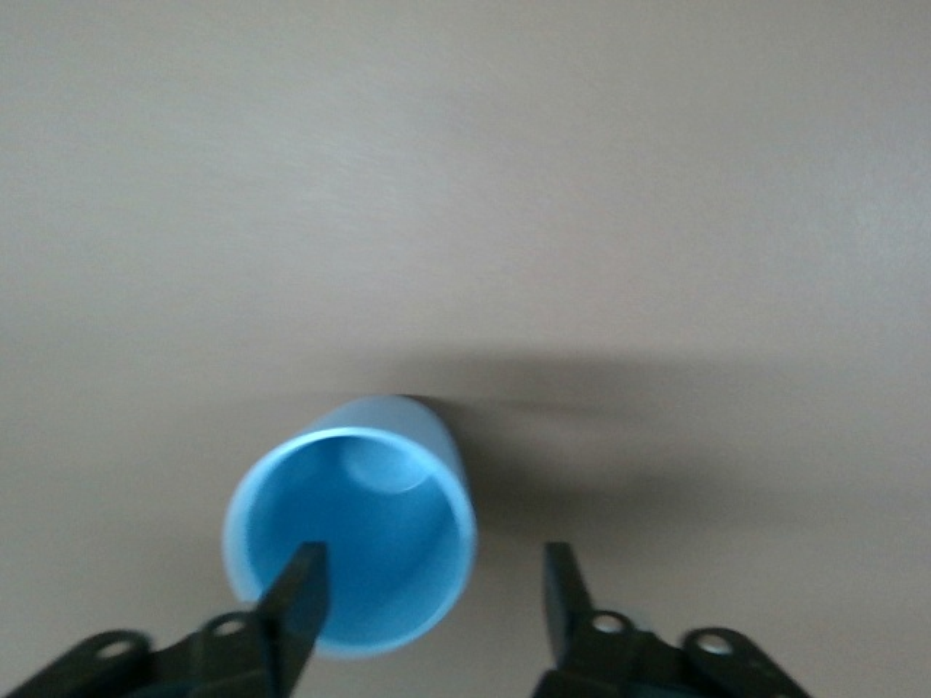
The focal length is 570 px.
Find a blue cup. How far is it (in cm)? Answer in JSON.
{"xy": [367, 483], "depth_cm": 27.5}
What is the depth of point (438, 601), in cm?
18.8
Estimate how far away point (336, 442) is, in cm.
27.1
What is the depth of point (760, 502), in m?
0.290
